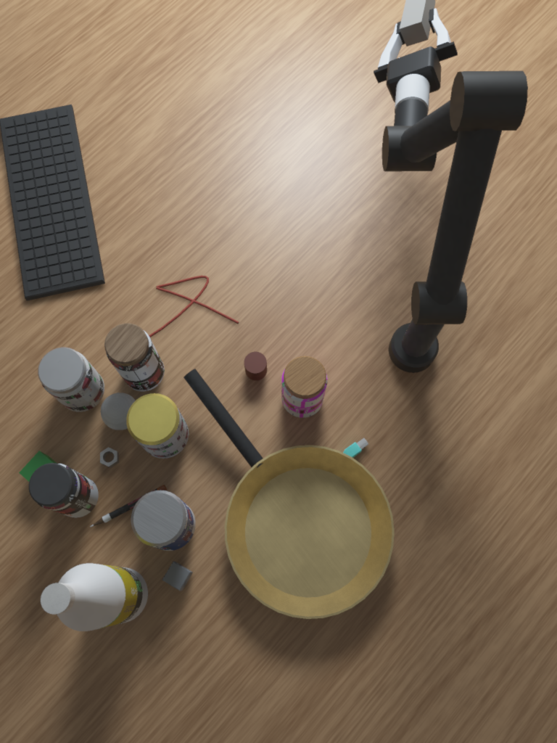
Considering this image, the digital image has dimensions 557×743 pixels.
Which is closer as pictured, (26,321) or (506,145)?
(26,321)

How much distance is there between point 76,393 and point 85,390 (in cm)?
1.7

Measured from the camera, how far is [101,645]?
954 mm

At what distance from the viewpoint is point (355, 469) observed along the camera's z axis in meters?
0.994

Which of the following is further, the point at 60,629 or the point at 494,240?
the point at 494,240

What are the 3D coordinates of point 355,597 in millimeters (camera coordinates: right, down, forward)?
(107, 313, 937)

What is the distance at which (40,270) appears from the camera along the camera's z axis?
3.645 feet

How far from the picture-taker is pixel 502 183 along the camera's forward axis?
1178 millimetres

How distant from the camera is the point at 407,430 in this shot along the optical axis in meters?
1.046

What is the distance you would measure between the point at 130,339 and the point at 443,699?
2.160ft

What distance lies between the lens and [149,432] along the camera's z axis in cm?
93.4

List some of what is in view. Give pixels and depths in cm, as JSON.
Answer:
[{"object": "pan", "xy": [303, 524], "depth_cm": 100.0}, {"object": "bottle", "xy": [96, 596], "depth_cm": 76.0}]

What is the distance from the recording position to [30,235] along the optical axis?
1.131 m

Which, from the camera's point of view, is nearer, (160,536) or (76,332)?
(160,536)

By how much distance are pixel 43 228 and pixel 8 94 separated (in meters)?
0.303

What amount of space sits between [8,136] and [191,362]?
1.750 feet

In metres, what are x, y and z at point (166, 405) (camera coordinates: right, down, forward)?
(-0.156, 0.048, 0.945)

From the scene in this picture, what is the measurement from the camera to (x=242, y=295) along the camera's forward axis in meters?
1.115
